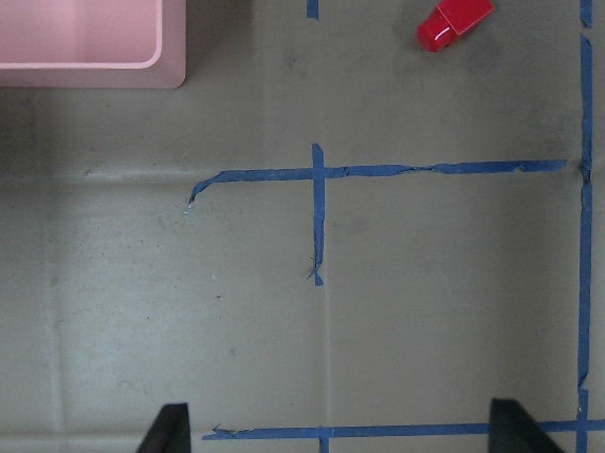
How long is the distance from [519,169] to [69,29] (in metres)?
0.42

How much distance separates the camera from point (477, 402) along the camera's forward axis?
45.4cm

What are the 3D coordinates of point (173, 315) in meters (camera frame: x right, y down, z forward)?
(-0.118, 0.082, 0.451)

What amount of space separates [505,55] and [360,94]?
13.1 centimetres

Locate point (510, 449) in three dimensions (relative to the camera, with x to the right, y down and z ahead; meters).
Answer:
(0.055, 0.059, 0.130)

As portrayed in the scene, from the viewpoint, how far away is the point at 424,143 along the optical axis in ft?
1.44

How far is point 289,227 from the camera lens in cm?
44.5

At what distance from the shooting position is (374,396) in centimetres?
45.4

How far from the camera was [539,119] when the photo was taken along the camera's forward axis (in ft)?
1.43

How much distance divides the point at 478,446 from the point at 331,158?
0.30 meters

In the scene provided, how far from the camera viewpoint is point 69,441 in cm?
45.9

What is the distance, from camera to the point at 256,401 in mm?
456

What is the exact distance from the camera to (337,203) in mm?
443

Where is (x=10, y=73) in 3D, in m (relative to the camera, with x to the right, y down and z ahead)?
(-0.213, -0.112, 0.358)

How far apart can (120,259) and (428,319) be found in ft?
0.94

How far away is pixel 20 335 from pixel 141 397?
0.13 meters

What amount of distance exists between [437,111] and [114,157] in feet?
0.95

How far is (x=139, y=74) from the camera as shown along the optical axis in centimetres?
35.6
